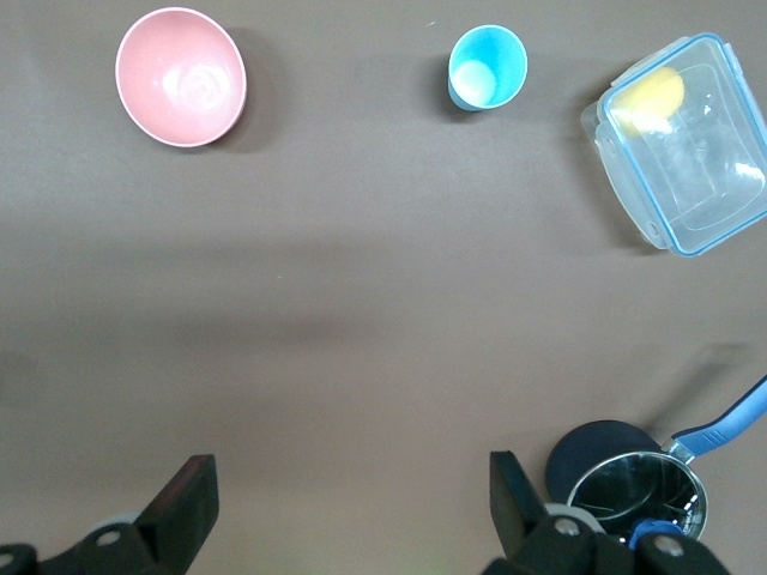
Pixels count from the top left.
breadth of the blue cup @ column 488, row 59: 0.083 meters
